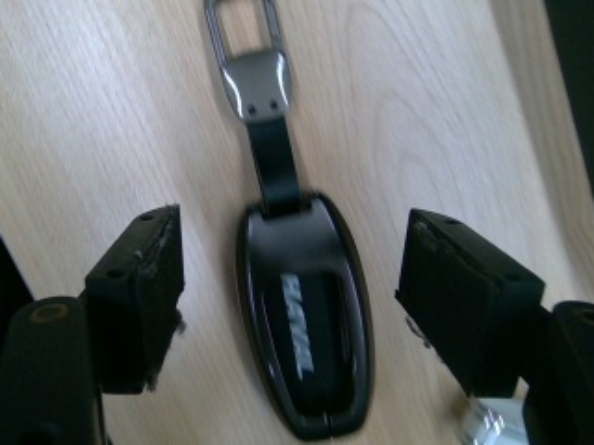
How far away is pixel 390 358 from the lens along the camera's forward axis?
15.4 cm

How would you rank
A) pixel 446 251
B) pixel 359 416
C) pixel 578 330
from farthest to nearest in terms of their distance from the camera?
pixel 359 416, pixel 446 251, pixel 578 330

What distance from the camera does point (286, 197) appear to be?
0.419 feet

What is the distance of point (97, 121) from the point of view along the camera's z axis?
12.6cm

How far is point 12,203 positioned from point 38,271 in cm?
2.5

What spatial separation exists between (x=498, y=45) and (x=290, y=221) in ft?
0.289

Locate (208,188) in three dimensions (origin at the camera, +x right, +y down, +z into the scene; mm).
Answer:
(-30, -12, 134)

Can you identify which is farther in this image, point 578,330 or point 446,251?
point 446,251

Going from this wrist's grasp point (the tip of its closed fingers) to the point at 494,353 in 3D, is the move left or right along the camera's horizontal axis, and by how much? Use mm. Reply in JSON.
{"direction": "right", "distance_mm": 37}

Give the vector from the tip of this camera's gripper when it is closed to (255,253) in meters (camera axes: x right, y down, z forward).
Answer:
(-0.011, 0.003, 0.014)

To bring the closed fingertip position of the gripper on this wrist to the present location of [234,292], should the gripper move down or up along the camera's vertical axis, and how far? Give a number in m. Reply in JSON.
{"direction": "down", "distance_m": 0.018}

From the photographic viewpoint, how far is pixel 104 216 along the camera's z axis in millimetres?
132

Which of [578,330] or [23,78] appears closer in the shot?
[578,330]

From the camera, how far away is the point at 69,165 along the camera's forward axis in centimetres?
12.8

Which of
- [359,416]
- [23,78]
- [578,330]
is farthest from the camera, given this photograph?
[359,416]

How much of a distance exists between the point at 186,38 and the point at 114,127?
0.037m

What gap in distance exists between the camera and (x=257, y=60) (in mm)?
123

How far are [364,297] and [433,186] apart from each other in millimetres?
45

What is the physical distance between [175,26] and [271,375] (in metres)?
0.118

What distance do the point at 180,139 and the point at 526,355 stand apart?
0.356 feet

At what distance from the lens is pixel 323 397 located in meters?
0.138

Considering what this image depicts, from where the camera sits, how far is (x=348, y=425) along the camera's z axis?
0.142 m

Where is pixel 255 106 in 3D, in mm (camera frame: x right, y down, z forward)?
(-13, -36, 124)

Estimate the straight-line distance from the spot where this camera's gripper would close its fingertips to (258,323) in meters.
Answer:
0.034

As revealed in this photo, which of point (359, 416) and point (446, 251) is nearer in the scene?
point (446, 251)

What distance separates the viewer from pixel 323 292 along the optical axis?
0.130m

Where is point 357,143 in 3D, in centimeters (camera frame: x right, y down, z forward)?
(2.0, -2.6, 13.7)
